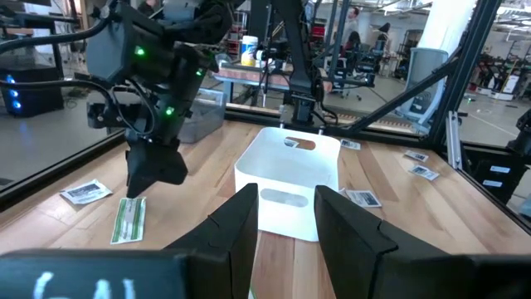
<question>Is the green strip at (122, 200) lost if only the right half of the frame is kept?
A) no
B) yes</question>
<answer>B</answer>
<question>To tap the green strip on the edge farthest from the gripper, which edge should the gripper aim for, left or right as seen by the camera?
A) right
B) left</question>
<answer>B</answer>
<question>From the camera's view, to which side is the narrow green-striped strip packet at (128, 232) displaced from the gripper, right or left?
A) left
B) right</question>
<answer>A</answer>
